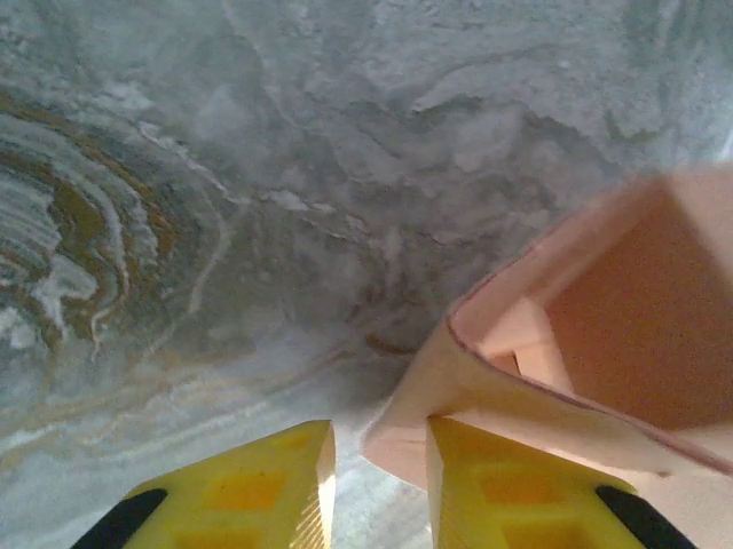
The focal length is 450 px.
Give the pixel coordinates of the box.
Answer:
[619, 332]

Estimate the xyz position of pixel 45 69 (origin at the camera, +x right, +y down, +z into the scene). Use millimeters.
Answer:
(-44, -28, 60)

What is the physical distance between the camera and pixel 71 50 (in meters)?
0.061

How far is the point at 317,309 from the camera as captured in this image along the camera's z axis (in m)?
0.109

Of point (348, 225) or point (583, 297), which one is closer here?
point (348, 225)

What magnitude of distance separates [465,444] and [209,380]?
5.7cm

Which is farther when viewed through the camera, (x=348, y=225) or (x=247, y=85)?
(x=348, y=225)

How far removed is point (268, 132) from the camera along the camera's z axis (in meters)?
0.082

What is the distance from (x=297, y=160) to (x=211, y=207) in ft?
0.062

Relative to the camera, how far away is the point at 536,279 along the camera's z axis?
133 millimetres

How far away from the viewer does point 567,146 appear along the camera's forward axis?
137 mm

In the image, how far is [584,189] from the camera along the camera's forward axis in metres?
0.154

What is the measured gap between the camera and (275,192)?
89 mm

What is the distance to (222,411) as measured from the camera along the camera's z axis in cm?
10.6

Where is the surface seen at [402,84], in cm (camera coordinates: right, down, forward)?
(0.6, -4.0, 9.4)

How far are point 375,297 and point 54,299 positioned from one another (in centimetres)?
7.0

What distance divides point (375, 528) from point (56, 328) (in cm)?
14.9
